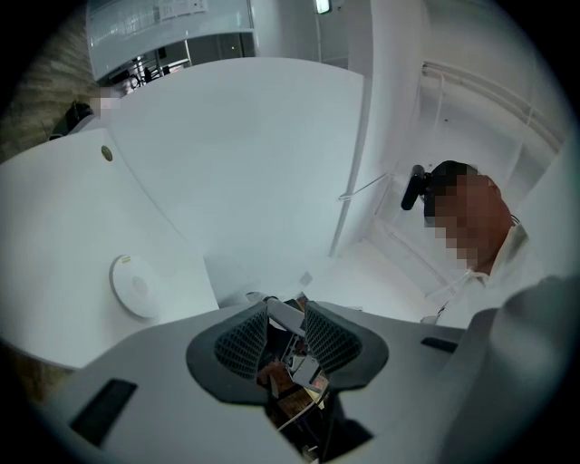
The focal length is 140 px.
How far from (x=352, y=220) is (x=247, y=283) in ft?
4.951

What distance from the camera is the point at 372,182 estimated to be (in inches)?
56.82

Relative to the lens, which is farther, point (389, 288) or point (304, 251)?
point (389, 288)

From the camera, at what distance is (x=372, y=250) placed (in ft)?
8.197

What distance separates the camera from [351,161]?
1074mm

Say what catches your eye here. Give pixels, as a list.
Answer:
- plate (136, 285)

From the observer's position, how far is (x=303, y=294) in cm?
222.8

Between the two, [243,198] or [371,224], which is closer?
[243,198]

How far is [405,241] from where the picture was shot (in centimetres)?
197.9

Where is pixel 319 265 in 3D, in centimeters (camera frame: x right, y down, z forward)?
(52.5, 58.7, 235.3)

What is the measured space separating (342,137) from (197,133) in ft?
3.020

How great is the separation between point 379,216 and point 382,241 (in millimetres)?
516

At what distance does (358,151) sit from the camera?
100.2cm

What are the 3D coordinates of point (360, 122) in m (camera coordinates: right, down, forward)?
(0.549, -0.862, 0.826)

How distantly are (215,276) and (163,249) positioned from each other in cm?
66.1

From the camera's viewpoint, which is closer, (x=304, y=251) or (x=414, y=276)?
(x=304, y=251)

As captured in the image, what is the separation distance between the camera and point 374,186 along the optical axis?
5.053 ft

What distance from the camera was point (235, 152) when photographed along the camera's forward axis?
1.835 ft
